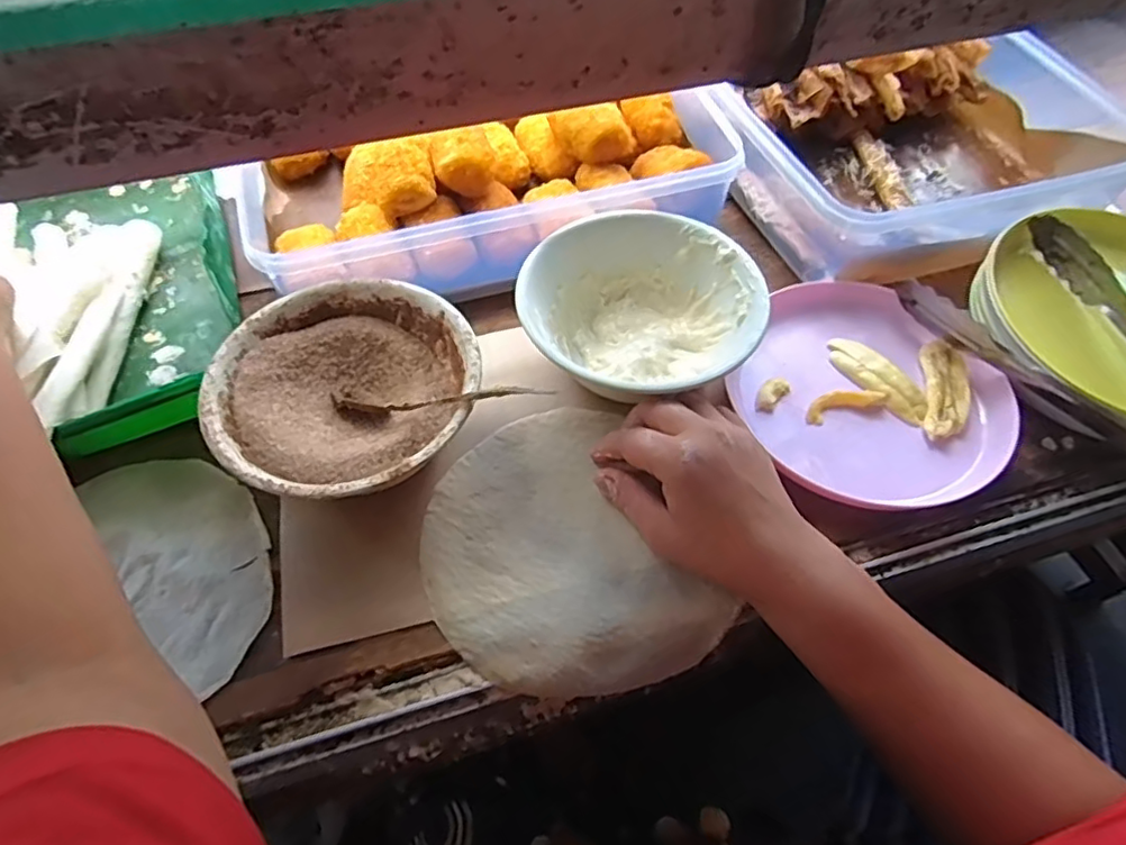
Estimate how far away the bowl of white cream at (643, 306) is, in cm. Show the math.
Opposite edges: (515, 306), (770, 306)
Actual size ≈ 17.4 cm
Size in pixels = 770 − 515 = 255 px
Focal length ≈ 660 px
Distance from the camera = focal length × actual size ÷ size in pixels = 660 × 17.4 ÷ 255 = 45.0 cm
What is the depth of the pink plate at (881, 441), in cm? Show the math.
Opposite edges: (727, 395), (1015, 395)
Actual size ≈ 19.3 cm
Size in pixels = 1015 − 727 = 288 px
Distance from the camera = focal length × actual size ÷ size in pixels = 660 × 19.3 ÷ 288 = 44.2 cm
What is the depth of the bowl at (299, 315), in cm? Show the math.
Opposite edges: (200, 385), (481, 385)
Actual size ≈ 17.2 cm
Size in pixels = 481 − 200 = 281 px
Distance from the camera = focal length × actual size ÷ size in pixels = 660 × 17.2 ÷ 281 = 40.4 cm
